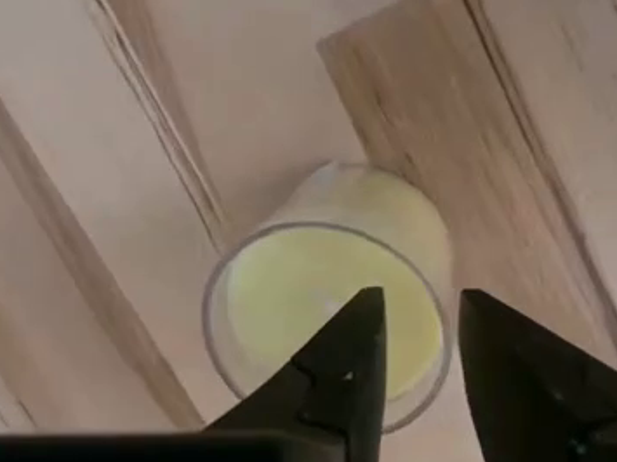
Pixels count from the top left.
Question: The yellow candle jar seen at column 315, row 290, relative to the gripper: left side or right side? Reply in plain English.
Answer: Relative to the end effector, the yellow candle jar seen at column 315, row 290 falls on the left.

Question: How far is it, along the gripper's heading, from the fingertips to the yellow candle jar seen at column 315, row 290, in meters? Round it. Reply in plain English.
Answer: In the gripper's forward direction, the gap from the tips to the yellow candle jar seen at column 315, row 290 measures 0.01 meters.

